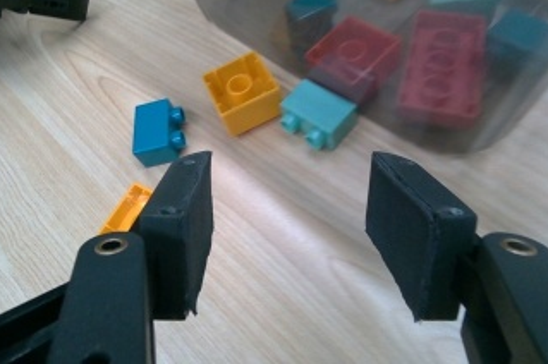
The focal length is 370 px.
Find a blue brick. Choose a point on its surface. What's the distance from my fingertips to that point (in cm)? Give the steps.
Where the fingertips would meet: at (289, 179), depth ≈ 11.2 cm
Blue brick: at (158, 138), depth ≈ 18.8 cm
Forward = object depth − fingertip depth = 18.8 − 11.2 = 7.6 cm
Right of the fingertips ≈ -6.0 cm
Down from the fingertips ≈ -1.6 cm
Distance = √(forward² + right² + down²) = √(7.6² + (-6.0)² + (-1.6)²) = 9.8 cm
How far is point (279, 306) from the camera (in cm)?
15.0
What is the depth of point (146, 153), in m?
0.188
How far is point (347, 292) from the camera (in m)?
0.147
